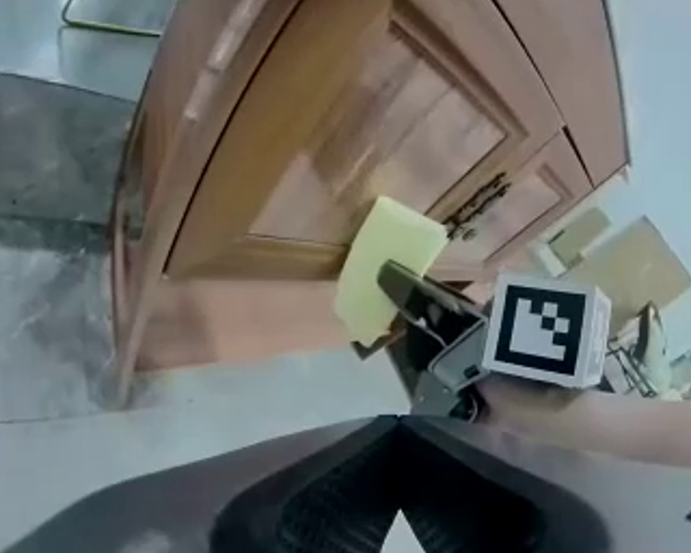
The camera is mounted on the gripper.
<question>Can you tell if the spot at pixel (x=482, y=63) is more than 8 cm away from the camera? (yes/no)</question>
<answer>Yes.</answer>
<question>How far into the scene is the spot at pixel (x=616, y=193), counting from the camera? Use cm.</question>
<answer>Approx. 180.9 cm.</answer>
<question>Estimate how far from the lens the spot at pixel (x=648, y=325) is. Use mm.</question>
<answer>Approx. 1363 mm.</answer>
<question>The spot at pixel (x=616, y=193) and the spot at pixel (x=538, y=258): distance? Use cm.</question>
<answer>Approx. 76.1 cm.</answer>
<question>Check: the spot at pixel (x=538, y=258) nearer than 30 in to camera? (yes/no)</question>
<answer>No.</answer>
